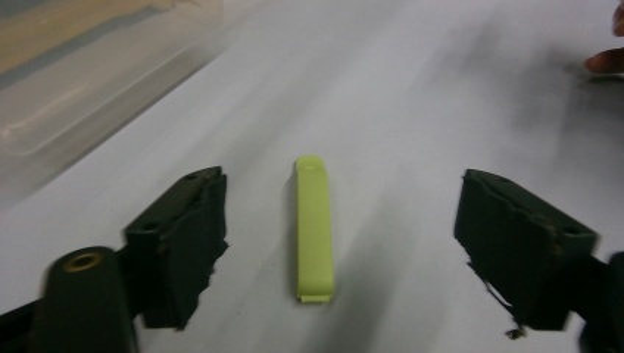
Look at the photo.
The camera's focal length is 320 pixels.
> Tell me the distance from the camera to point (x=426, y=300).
13 centimetres
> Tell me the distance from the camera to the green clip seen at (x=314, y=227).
13 centimetres
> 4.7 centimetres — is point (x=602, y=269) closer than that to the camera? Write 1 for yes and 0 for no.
0
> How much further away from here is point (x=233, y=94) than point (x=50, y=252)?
6 centimetres
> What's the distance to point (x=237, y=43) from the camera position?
20 centimetres
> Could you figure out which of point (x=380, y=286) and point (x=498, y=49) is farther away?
Point (x=498, y=49)
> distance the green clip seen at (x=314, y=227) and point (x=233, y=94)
9 centimetres
